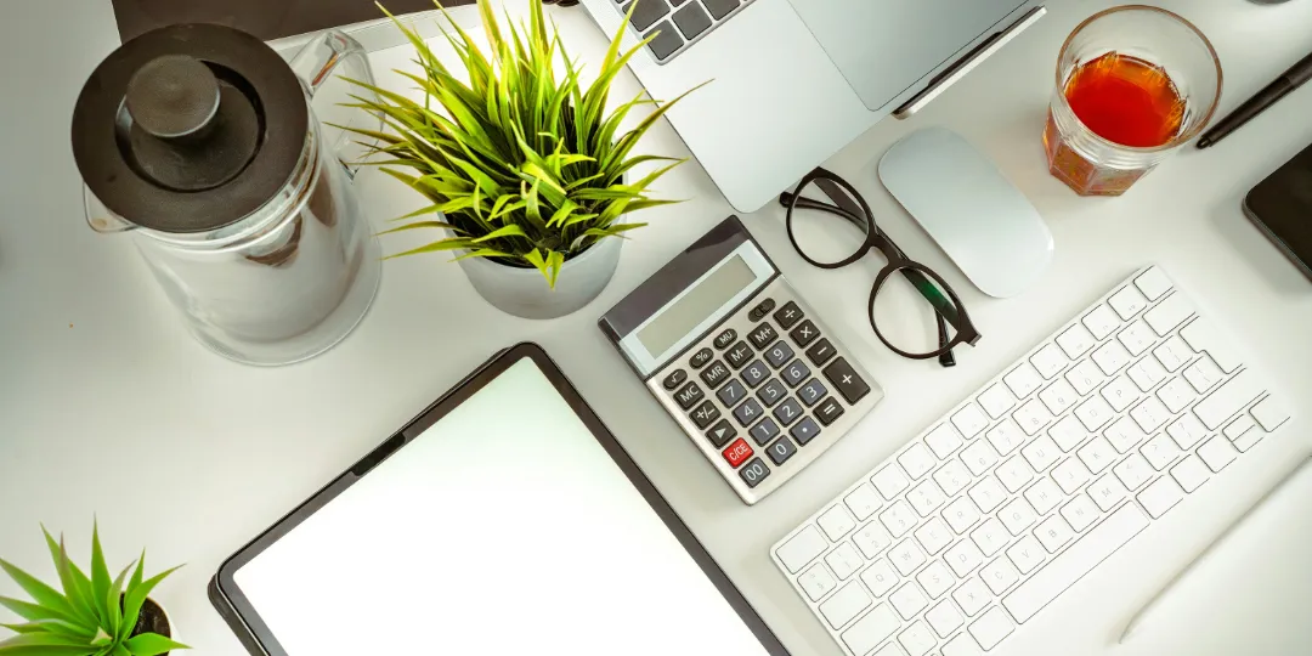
**What is the range offset of the surface at (1243, 214) behind the french press lid at (191, 129)? Round it.**
approximately 25 cm

**The eyeglasses at (850, 249) is how far from the camera? Round it.**
approximately 76 cm

**Guess how far the white computer mouse at (968, 210) is from the lens. Round it.**
approximately 75 cm

**Camera distance of the white ceramic pot at (536, 286)? Round it.**
approximately 67 cm

**i need the depth for the calculator at (740, 361)
Round it.**
approximately 72 cm

